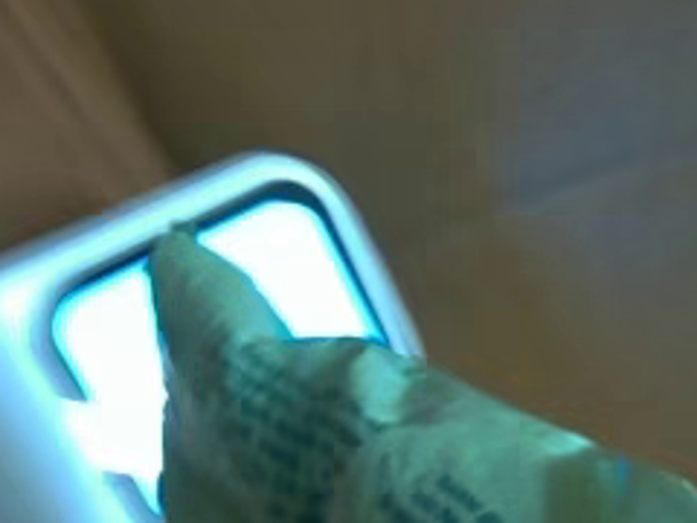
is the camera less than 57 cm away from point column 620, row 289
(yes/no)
yes

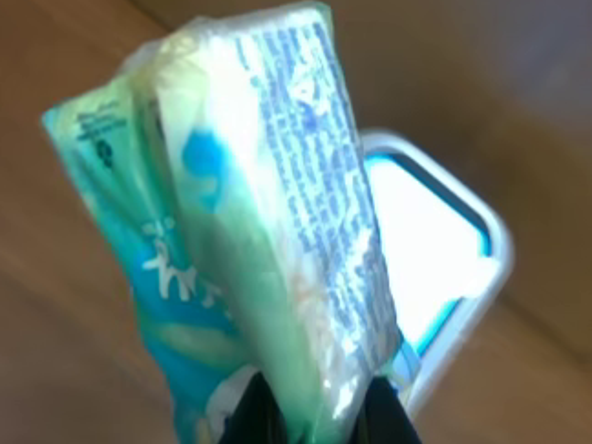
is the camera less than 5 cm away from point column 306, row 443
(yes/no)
no

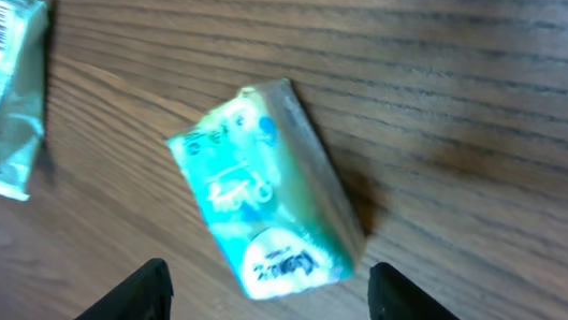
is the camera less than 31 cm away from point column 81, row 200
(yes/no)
yes

